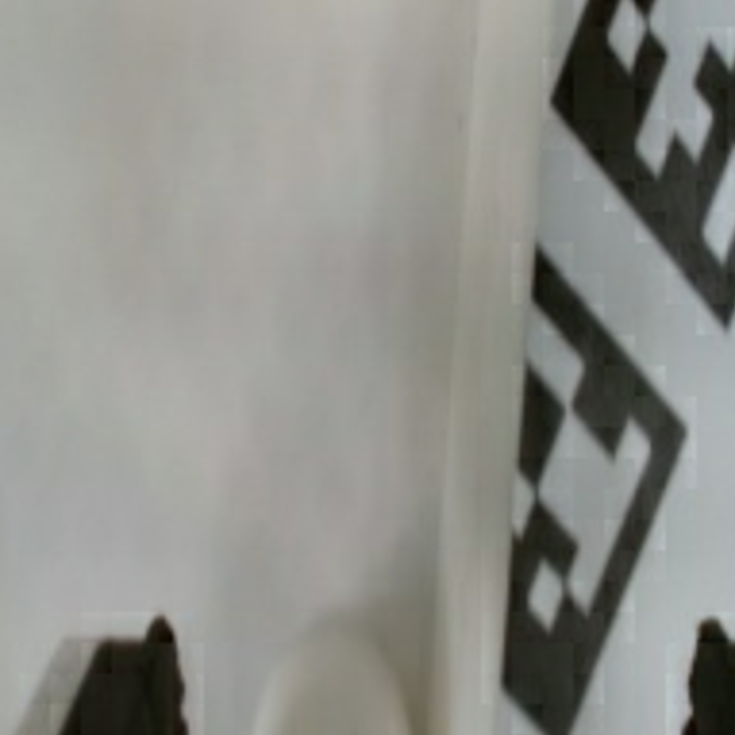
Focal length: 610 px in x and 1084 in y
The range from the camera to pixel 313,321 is 13 cm.
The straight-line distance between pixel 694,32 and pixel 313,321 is 9 cm.
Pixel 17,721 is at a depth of 13 cm.
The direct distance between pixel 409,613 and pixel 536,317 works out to 5 cm.
